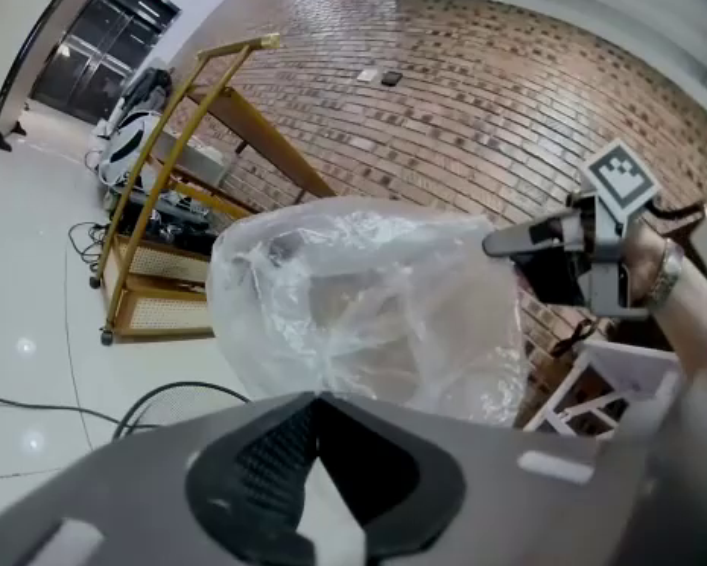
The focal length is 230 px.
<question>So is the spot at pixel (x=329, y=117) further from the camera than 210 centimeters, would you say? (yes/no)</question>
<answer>No</answer>
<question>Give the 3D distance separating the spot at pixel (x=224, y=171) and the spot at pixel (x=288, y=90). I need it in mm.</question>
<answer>695</answer>
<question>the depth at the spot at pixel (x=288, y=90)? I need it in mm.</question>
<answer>1212</answer>
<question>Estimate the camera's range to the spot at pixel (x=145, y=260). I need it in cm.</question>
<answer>58.6</answer>
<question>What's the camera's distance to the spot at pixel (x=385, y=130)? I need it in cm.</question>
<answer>96.0</answer>
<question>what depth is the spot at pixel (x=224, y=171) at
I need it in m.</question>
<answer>1.199</answer>
